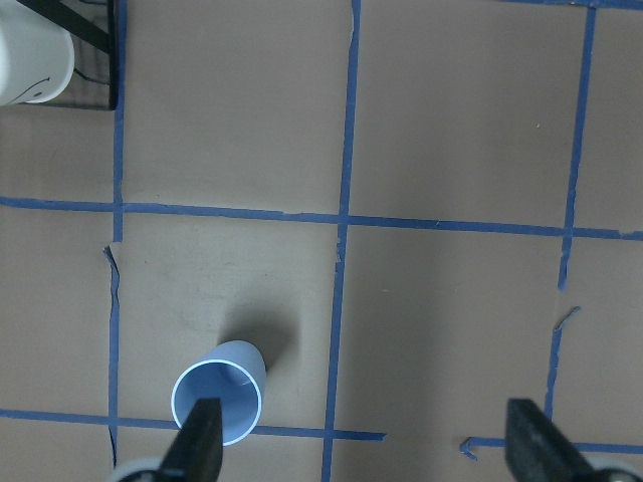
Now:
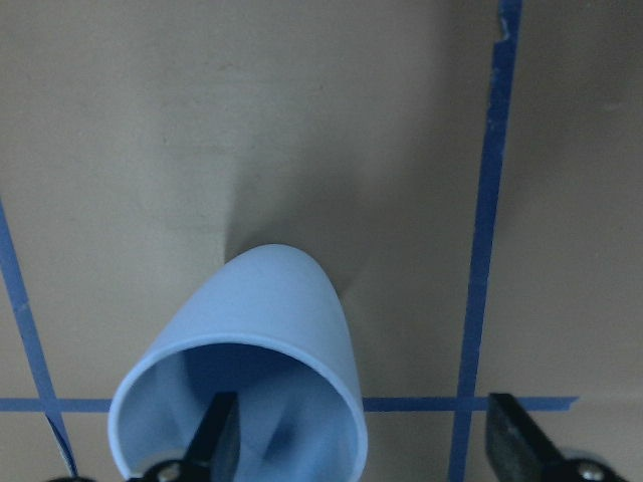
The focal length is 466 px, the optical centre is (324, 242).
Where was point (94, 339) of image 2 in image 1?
[145, 384]
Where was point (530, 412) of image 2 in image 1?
[362, 440]
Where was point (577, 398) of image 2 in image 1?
[386, 434]
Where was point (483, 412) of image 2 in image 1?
[338, 439]
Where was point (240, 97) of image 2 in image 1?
[232, 276]
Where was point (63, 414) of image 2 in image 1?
[118, 427]
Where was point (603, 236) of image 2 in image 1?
[388, 347]
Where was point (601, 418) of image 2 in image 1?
[400, 447]
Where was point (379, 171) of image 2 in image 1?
[288, 310]
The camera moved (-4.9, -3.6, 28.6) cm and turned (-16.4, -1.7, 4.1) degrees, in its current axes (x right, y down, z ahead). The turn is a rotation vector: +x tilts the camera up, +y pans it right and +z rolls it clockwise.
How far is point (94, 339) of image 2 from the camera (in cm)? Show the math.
Match in image 1: (145, 384)
Lens distortion: small
With the camera's turn undone = (145, 384) rotated by (16.4, 1.7, -4.1) degrees = (174, 257)
Disparity in y = 257 − 339 = -82 px
Pixels from centre = 257 − 242 = 15 px
Depth = (focal length × move down − pixels from centre × move ahead) ÷ disparity = (466 × (-3.6) − 15 × 28.6) ÷ (-82) = (-1677.6 − 429) ÷ (-82) = -2106.6 ÷ (-82) = 25.7 cm
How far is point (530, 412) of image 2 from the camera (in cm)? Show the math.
Match in image 1: (362, 440)
Lens distortion: small
With the camera's turn undone = (362, 440) rotated by (16.4, 1.7, -4.1) degrees = (381, 293)
Disparity in x = 381 − 530 = -149 px
Pixels from centre = 381 − 324 = 57 px
Depth = (focal length × move right − pixels from centre × move ahead) ÷ disparity = (466 × (-4.9) − 57 × 28.6) ÷ (-149) = (-2283.4 − 1630.2) ÷ (-149) = -3913.6 ÷ (-149) = 26.3 cm
